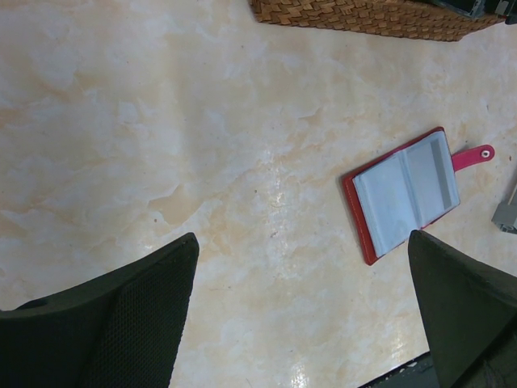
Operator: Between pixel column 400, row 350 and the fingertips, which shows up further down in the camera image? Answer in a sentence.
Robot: Pixel column 400, row 350 is further down in the camera image.
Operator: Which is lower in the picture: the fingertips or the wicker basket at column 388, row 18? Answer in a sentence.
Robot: The fingertips are lower in the picture.
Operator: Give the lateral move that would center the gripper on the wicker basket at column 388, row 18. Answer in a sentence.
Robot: The left/right displacement of the wicker basket relative to the tool tip is 0.074 meters to the right.
